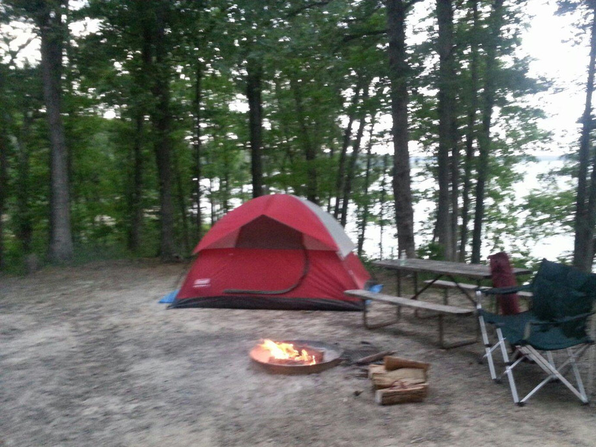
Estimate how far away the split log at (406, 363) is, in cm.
468.8
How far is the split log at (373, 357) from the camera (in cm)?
530.9
